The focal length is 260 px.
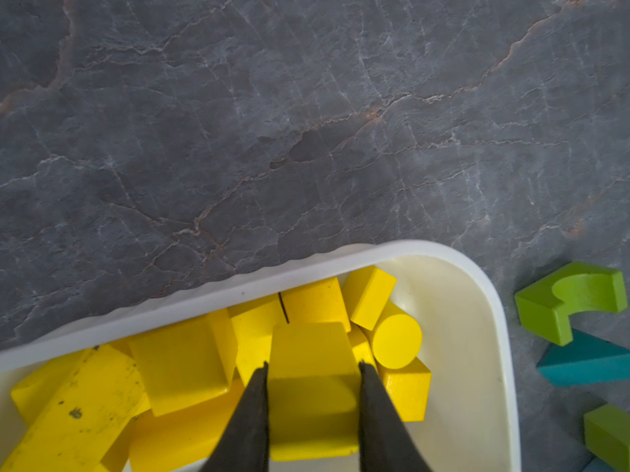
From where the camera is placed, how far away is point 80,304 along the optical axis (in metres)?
0.142

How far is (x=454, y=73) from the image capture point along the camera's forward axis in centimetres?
17.3

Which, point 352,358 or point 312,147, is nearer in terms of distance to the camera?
point 352,358

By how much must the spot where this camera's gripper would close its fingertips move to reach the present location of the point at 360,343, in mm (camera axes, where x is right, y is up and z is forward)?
(27, -5, 47)

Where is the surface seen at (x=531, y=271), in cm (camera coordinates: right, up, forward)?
(16.2, -2.5, 20.4)

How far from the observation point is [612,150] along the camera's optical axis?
20.7 cm

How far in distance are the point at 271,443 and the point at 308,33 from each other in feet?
0.599

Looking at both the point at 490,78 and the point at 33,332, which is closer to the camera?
the point at 33,332

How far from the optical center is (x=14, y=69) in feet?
0.407

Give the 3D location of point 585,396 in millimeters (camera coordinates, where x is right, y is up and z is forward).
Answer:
(229, -128, 233)

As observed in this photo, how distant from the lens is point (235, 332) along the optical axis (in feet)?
0.422

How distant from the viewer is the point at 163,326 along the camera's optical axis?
95 mm

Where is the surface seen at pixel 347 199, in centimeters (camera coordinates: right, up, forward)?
(2.0, 2.2, 16.7)

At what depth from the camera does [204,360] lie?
9.8 cm

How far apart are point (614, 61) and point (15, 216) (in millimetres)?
394

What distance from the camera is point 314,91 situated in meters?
0.156

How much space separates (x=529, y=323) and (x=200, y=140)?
252 millimetres

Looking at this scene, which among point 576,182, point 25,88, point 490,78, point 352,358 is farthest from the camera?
point 576,182

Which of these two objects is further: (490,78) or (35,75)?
(490,78)

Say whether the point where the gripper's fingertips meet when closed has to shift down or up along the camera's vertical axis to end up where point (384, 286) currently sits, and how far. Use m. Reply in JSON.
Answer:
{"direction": "up", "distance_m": 0.024}

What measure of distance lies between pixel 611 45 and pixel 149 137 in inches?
12.57

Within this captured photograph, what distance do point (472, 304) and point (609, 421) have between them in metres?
0.224

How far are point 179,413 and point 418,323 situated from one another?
0.456 feet

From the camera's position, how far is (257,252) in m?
0.159

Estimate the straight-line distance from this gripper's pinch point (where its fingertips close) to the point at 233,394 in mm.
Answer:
67

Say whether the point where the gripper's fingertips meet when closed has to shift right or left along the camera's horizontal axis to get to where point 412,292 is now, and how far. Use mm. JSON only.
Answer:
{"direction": "right", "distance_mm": 58}

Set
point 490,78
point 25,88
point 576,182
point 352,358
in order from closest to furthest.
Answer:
point 352,358 < point 25,88 < point 490,78 < point 576,182
